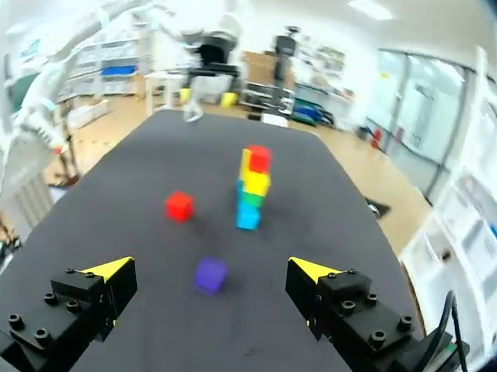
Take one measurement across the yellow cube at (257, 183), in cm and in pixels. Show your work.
True size ≈ 4.3 cm
Endpoints: (242, 180), (270, 186)
Size in the image = √((270 − 242)² + (186 − 180)²) = 29 px
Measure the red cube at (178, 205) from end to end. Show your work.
True size ≈ 4.8 cm
Endpoints: (178, 191), (178, 221)
Size in the image = 221 − 191 = 30 px
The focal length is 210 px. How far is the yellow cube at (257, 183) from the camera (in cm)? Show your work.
Distance = focal length × true size / size in the image = 210 × 4.3 / 29 = 31.1 cm
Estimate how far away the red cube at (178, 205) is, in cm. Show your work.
Distance = focal length × true size / size in the image = 210 × 4.8 / 30 = 33.6 cm
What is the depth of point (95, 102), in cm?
315.6
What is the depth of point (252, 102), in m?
3.851
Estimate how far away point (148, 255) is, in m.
0.267
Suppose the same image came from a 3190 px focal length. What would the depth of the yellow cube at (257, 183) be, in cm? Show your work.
Distance = focal length × true size / size in the image = 3190 × 4.3 / 29 = 473.0 cm
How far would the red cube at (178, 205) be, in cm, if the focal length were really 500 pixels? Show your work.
Distance = focal length × true size / size in the image = 500 × 4.8 / 30 = 80.0 cm
